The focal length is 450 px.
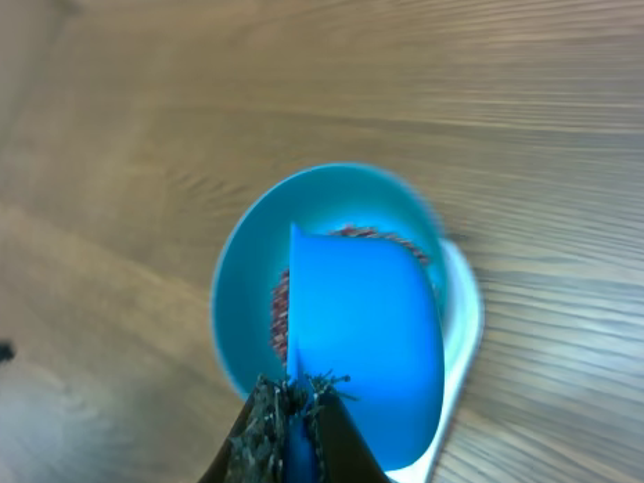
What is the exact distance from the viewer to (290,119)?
476mm

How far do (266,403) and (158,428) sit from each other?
0.41 metres

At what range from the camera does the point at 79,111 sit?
0.69 meters

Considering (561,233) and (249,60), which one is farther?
(249,60)

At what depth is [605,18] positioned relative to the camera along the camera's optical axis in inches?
13.92

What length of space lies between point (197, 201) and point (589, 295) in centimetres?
38.6

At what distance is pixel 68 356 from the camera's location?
527mm

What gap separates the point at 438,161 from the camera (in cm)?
38.2

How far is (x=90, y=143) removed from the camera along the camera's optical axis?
25.58 inches

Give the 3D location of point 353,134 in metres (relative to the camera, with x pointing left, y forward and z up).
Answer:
(-0.030, 0.432, 0.102)

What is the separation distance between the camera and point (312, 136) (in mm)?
456

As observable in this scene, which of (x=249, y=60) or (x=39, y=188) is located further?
(x=39, y=188)

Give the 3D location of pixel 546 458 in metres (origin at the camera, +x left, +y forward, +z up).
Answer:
(-0.141, 0.285, -0.137)

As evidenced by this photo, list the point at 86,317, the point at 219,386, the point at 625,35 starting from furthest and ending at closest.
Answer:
1. the point at 86,317
2. the point at 219,386
3. the point at 625,35

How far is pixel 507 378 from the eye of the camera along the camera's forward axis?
30.9cm

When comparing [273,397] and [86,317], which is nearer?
[273,397]

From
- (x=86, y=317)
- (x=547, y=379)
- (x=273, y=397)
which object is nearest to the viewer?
(x=273, y=397)

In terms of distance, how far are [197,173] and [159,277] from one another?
0.13m

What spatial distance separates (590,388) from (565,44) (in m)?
0.26

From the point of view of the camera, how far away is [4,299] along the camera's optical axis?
0.63 meters

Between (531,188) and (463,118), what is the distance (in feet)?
0.28

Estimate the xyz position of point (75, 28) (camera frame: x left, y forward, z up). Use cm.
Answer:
(44.7, 79.3, 38.7)

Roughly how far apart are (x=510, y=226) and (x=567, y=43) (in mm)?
159
